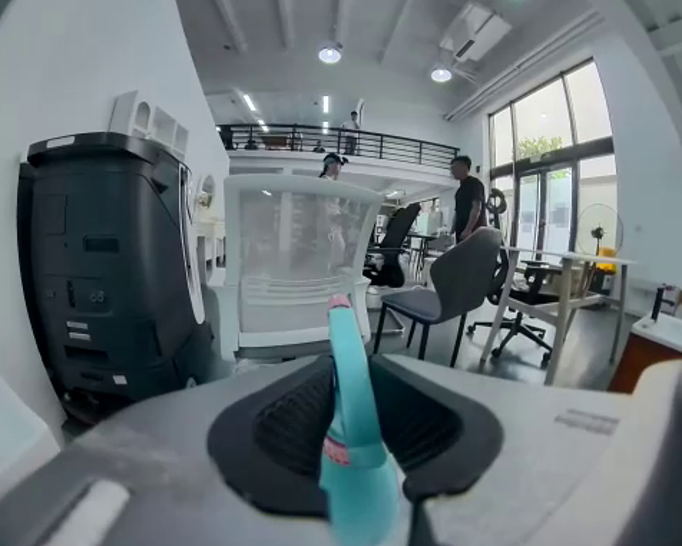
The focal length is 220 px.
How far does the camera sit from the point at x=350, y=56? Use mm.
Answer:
I'd say 3851 millimetres.
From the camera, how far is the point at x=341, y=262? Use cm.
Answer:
Roughly 68.2 centimetres from the viewpoint.
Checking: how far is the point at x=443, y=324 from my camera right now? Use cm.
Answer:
180.7 centimetres.
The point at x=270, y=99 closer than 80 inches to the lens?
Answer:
No
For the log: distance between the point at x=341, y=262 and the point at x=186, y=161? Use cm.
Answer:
They're about 267.8 centimetres apart.
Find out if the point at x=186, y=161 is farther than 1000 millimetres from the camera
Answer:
Yes
